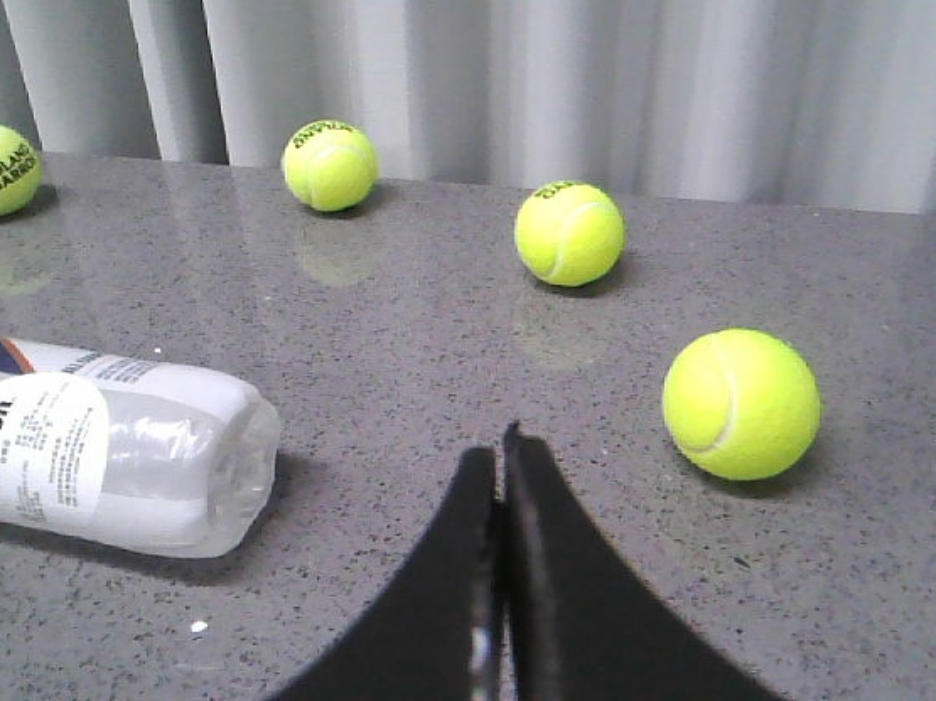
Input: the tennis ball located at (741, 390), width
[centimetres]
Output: 6.5 cm
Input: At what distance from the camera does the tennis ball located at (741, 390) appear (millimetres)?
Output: 345 mm
